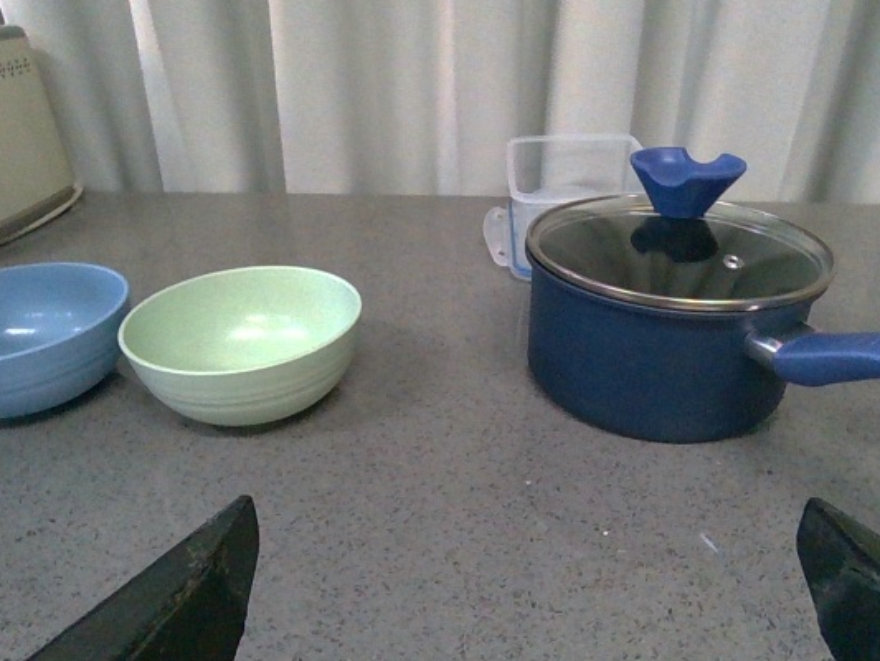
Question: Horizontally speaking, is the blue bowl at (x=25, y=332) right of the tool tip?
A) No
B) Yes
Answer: A

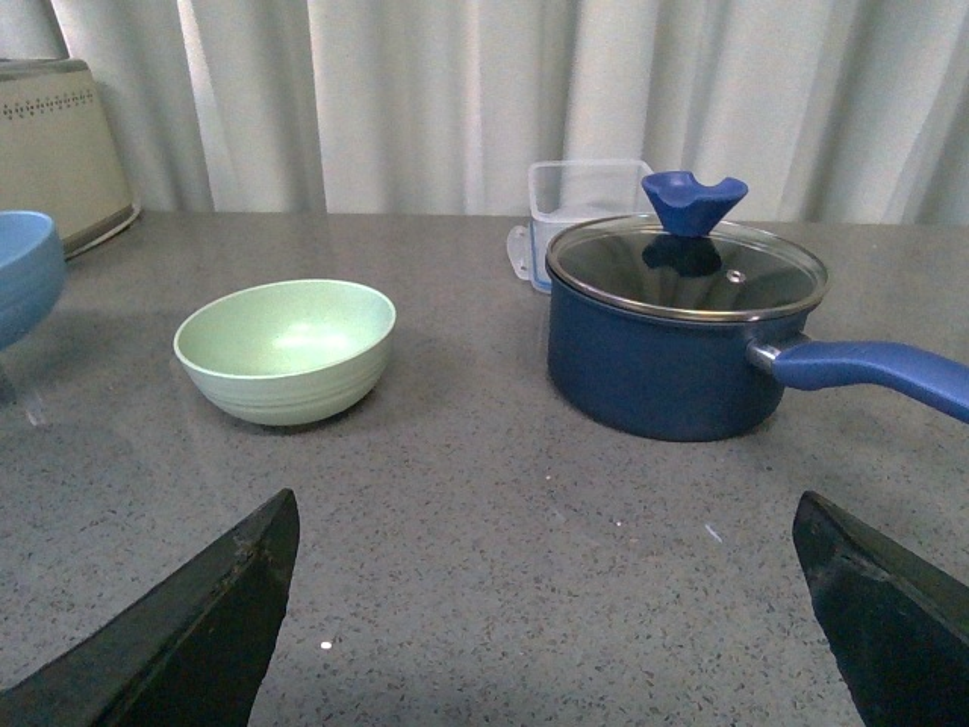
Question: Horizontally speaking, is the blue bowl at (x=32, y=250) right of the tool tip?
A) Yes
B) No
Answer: B

